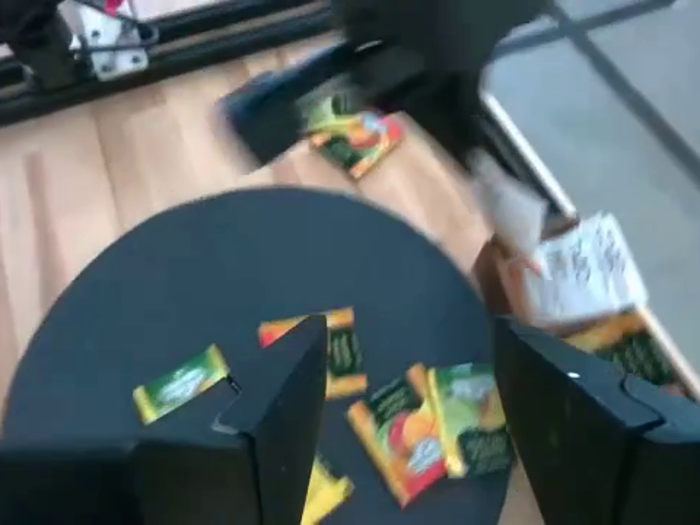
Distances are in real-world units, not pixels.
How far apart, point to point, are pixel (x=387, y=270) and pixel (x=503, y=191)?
18.8 centimeters
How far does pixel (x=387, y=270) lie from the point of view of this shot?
41.1 centimeters
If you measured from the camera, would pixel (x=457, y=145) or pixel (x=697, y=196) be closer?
pixel (x=457, y=145)
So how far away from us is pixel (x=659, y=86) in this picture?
160.3 centimeters
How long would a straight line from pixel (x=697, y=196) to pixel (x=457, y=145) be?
158.2 centimeters
